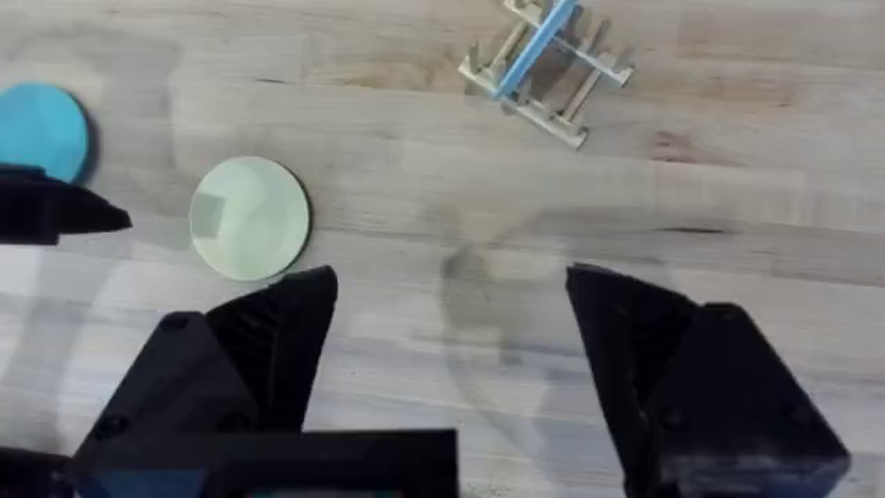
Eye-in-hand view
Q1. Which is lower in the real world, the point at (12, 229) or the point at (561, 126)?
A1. the point at (561, 126)

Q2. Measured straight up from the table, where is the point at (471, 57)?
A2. 0.8 in

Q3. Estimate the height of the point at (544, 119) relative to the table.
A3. 0.7 in

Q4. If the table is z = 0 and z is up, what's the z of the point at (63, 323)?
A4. 0.0 in

